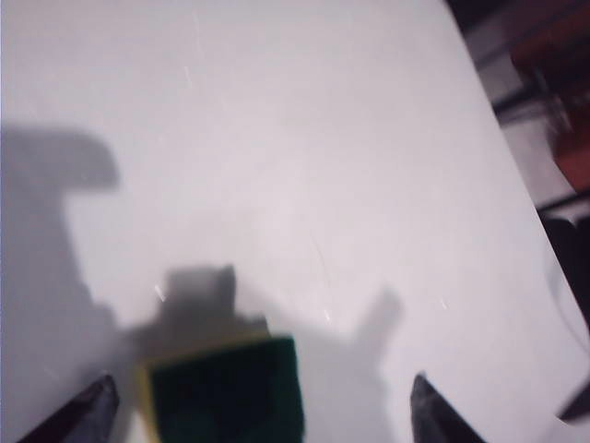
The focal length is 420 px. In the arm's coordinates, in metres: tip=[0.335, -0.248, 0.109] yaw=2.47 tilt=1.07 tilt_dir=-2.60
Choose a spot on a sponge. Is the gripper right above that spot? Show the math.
Sponge: pixel (226, 397)
Where the gripper would land: (154, 404)
Error right in the picture ≈ 0.028 m
Error up in the picture ≈ 0.005 m
Picture right, in the arm's axes = (cos(yaw), sin(yaw)) = (cos(2.47), sin(2.47)) = (-0.783, 0.622)
Picture up, in the arm's axes = (-sin(yaw), cos(yaw)) = (-0.622, -0.783)
Move = error right × picture right + error up × picture up = 0.028 × (-0.783, 0.622) + 0.005 × (-0.622, -0.783) = (-0.025, 0.014) m
New position = tip + move = (0.335, -0.248) + (-0.025, 0.014) = (0.310, -0.234) m
Length of the move = √((-0.025)² + 0.014²) = 0.029 m
Lined up (within 0.02 m)? 0.029 ≥ 0.02, so no
